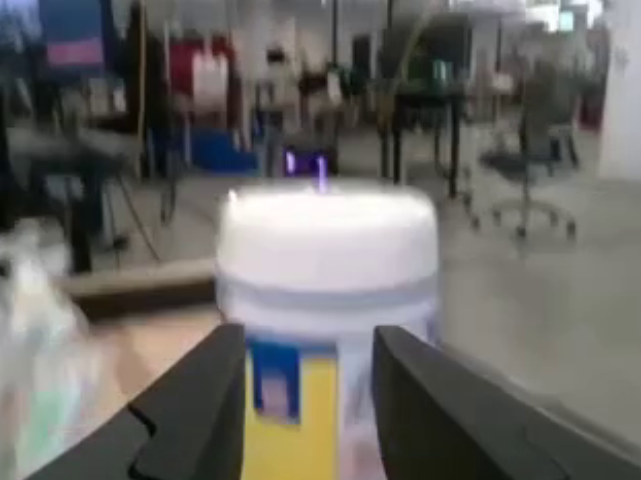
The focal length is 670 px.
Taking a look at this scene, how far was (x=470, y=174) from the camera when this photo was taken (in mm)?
5854

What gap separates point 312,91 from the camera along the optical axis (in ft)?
19.91

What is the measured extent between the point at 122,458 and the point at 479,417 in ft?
0.12

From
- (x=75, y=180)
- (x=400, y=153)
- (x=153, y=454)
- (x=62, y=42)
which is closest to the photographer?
(x=153, y=454)

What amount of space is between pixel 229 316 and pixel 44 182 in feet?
0.95

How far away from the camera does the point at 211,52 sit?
5.87 m

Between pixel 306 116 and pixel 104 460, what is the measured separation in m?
6.17

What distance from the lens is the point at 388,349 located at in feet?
0.32

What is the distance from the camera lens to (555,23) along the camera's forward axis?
577.8 cm

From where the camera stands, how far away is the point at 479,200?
17.826 feet

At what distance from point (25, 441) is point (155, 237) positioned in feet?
14.29

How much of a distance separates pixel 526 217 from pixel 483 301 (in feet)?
6.04

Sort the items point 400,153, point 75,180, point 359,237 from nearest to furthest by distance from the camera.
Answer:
point 359,237 → point 75,180 → point 400,153

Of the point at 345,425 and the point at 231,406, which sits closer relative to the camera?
the point at 231,406

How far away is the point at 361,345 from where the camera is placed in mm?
293

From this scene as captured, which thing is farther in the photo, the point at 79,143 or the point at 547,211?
the point at 547,211

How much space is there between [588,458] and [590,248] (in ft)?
15.51

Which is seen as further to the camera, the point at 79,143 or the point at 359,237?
the point at 79,143

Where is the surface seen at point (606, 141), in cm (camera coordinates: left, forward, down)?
(-232.0, 576.9, -81.2)

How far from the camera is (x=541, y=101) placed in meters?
5.07

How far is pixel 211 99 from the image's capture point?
5926mm

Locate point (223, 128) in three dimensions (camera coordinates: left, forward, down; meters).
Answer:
(0.896, 6.047, -1.014)

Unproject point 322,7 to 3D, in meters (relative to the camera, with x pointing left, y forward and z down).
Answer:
(-0.002, 5.947, -2.058)
